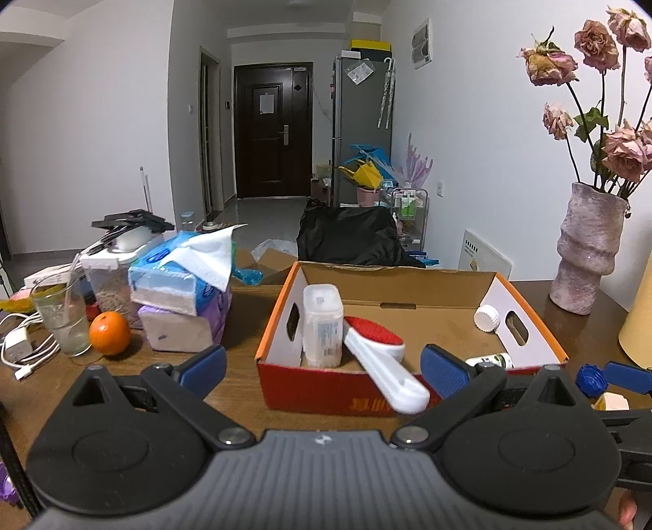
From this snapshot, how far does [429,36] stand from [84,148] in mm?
2954

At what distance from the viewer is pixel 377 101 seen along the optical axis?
8.174 ft

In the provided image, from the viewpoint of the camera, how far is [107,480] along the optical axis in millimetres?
36

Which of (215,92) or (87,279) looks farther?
(215,92)

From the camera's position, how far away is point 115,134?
198.1 centimetres

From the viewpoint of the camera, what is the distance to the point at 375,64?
2315mm

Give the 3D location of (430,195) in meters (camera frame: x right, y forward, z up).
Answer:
(0.683, 1.844, 0.497)

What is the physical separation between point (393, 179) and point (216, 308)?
6.942 feet

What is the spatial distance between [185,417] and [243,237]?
2966mm

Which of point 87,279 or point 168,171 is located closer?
point 87,279

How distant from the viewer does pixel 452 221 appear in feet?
5.046

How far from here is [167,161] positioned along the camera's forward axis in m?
2.169

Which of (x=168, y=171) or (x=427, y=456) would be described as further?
(x=168, y=171)

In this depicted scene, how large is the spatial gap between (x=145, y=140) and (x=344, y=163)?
172.1cm

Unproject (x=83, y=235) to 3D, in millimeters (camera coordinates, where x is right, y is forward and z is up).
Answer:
(-2384, 2303, 366)

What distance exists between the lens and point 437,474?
46 mm

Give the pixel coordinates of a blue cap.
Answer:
(589,378)

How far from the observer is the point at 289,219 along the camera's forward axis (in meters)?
3.410
